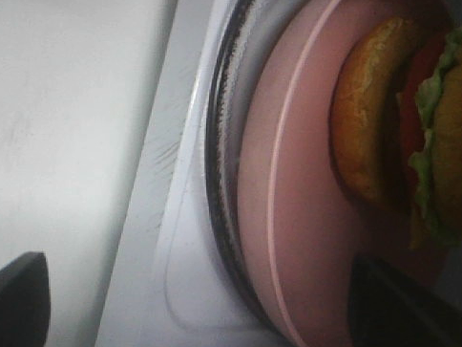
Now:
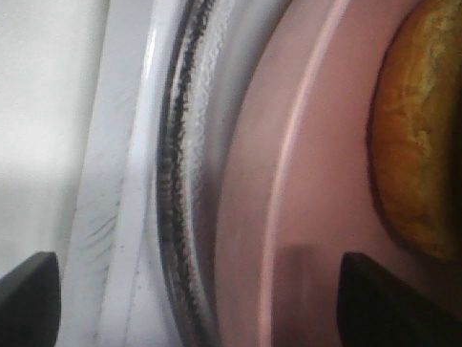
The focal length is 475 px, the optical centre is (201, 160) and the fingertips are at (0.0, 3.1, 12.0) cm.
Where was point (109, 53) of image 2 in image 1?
[176, 37]
